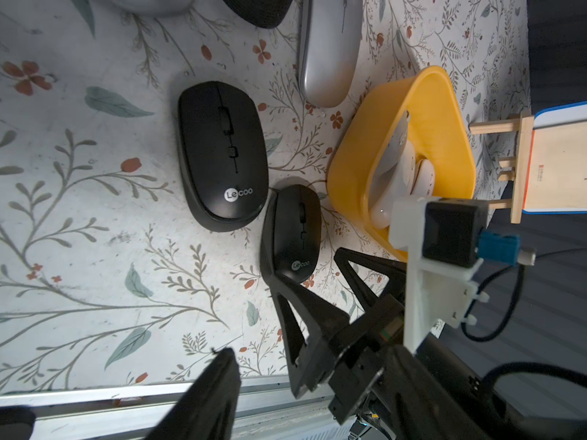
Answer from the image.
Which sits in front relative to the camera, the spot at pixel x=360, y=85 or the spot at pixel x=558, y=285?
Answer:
the spot at pixel x=360, y=85
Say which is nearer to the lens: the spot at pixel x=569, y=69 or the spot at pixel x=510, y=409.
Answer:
the spot at pixel x=510, y=409
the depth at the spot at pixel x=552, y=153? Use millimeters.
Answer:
~372 mm
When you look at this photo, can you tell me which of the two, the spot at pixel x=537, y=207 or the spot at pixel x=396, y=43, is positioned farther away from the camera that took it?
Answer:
the spot at pixel x=537, y=207
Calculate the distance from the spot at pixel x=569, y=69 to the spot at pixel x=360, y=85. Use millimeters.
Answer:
~628 mm
